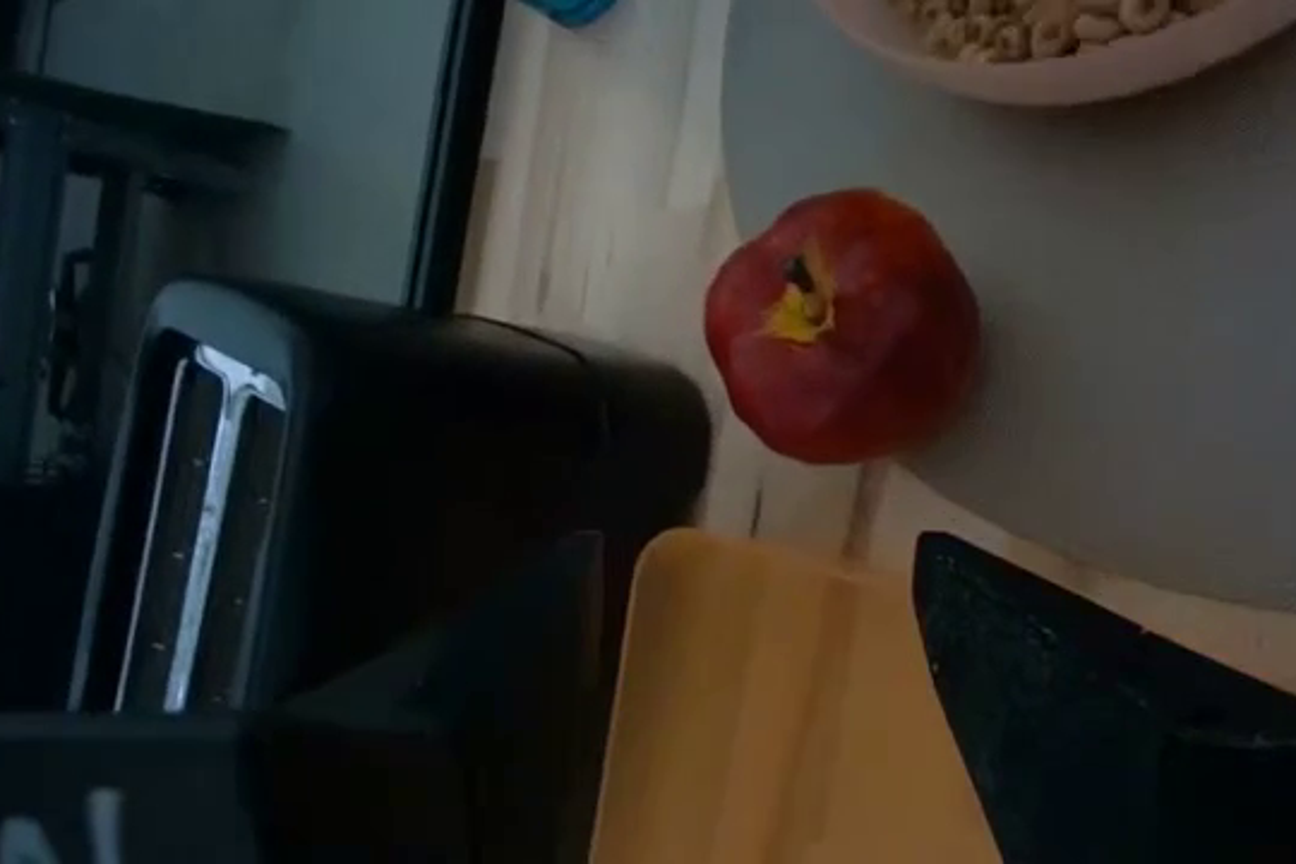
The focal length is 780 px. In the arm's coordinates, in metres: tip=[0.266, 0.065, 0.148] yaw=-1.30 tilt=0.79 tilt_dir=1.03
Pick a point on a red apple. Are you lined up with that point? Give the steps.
Red apple: at (843, 308)
Where the gripper would land if lowered vertically: (1033, 581)
Gap right in the image ≈ -0.022 m
Gap up in the image ≈ 0.067 m
Image right, in the arm's axes = (cos(yaw), sin(yaw)) = (cos(-1.30), sin(-1.30)) = (0.267, -0.964)
Image up, in the arm's axes = (-sin(yaw), cos(yaw)) = (0.964, 0.267)
Move = gap right × image right + gap up × image up = -0.022 × (0.267, -0.964) + 0.067 × (0.964, 0.267) = (0.059, 0.039) m
New position = tip + move = (0.266, 0.065) + (0.059, 0.039) = (0.325, 0.104) m
Length of the move = √(0.059² + 0.039²) = 0.071 m
Lined up (within 0.02 m)? 0.071 ≥ 0.02, so no
